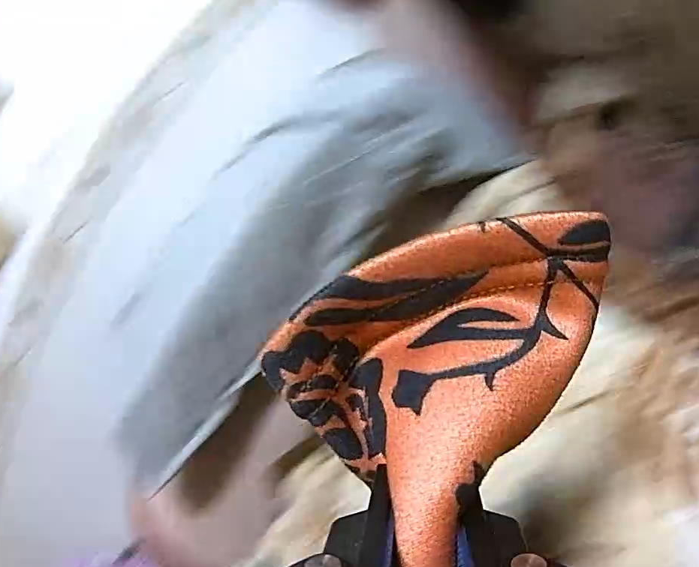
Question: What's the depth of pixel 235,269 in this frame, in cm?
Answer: 49.3 centimetres or so.

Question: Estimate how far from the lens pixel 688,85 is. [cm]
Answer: Estimated at 28.2 centimetres.

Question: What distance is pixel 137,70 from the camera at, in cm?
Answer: 73.2 centimetres.

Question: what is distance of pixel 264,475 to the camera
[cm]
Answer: About 56.0 centimetres.

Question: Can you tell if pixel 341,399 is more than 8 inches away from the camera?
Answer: no

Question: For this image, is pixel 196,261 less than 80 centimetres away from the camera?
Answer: yes

